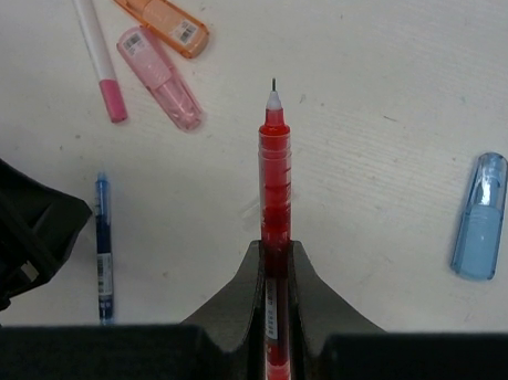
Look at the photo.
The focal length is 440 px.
<question>Find the depth of the pink highlighter near [140, 49]. No need to be exact.</question>
<answer>Maybe 0.31 metres.</answer>
<question>Find the depth of the red pen near [276, 157]. No need to be exact.</question>
<answer>Maybe 0.12 metres.</answer>
<question>Find the depth of the blue pen near [103, 229]. No need to be exact.</question>
<answer>Maybe 0.31 metres.</answer>
